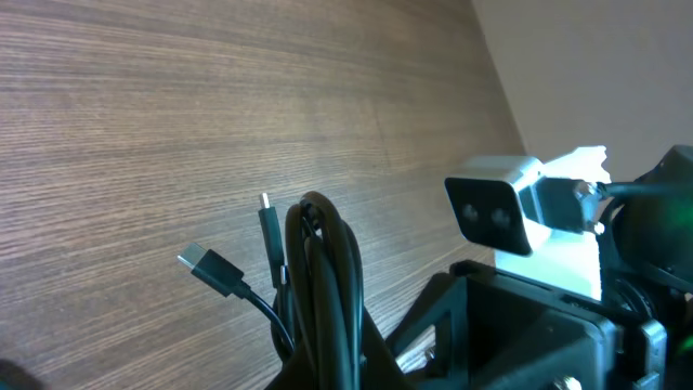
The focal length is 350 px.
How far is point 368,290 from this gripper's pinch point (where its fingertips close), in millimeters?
270

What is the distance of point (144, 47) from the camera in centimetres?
26.9

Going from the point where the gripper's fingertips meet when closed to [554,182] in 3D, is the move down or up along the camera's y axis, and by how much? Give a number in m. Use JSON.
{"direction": "up", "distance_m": 0.039}

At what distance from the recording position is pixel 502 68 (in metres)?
0.76

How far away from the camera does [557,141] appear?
717 millimetres

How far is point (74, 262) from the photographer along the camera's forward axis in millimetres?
208

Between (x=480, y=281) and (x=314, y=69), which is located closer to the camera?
(x=480, y=281)

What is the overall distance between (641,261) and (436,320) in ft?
0.38

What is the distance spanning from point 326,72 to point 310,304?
1.183 feet

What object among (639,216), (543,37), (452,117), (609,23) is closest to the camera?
(639,216)

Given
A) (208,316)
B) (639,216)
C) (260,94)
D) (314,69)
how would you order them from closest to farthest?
(639,216)
(208,316)
(260,94)
(314,69)

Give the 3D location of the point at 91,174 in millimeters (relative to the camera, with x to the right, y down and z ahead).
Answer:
(-165, -14, 225)

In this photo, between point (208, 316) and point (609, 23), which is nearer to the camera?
point (208, 316)

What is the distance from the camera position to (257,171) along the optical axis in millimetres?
307

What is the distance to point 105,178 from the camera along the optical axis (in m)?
0.23

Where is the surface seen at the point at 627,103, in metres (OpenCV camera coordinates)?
(0.511, -0.168, 0.632)

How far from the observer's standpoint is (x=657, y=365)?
0.445ft

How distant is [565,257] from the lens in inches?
6.05

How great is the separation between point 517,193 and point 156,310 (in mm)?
227

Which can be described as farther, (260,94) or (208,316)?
(260,94)

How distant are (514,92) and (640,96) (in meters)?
0.21

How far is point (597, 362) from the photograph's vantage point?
13.0cm

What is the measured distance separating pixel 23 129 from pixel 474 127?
592mm

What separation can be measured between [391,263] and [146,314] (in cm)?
24.2

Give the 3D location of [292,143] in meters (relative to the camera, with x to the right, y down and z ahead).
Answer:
(-0.053, -0.051, 0.341)

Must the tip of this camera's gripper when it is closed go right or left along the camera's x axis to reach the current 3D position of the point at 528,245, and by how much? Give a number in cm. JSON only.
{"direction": "right", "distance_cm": 8.3}

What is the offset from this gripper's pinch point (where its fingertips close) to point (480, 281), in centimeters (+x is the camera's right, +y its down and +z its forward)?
(6.8, 0.9, 8.2)
